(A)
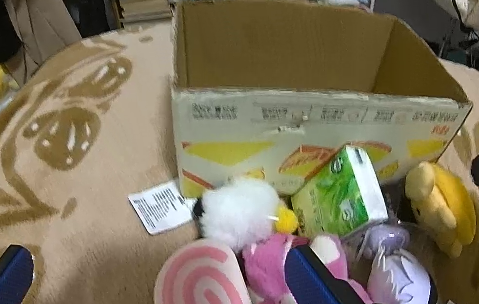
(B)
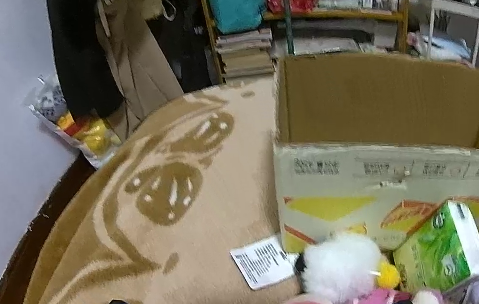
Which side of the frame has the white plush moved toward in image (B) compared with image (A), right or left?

Right.

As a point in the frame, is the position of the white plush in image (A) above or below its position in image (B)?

Above.

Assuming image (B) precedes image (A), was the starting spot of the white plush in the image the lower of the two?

Yes.

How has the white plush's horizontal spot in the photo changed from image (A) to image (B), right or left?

Right.

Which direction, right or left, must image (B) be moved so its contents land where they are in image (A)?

Left.

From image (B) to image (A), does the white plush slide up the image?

Yes.

